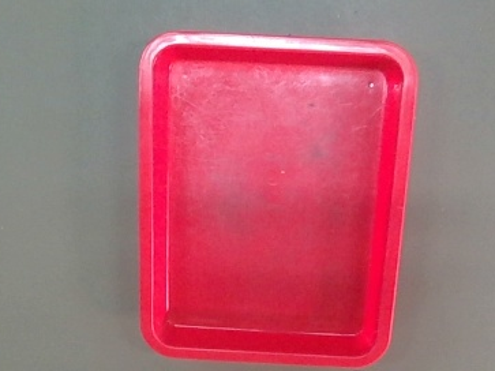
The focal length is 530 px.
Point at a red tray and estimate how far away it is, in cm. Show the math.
Pixel: (277, 198)
Endpoints: (264, 362), (280, 38)
Apparent span = √((280 - 264)² + (362 - 38)²) = 324 px
Real span ≈ 33.1 cm
Distance = focal length × real span / apparent span = 530 × 33.1 / 324 = 54.1 cm
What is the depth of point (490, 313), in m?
0.574
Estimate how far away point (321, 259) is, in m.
0.564
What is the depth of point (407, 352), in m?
0.587
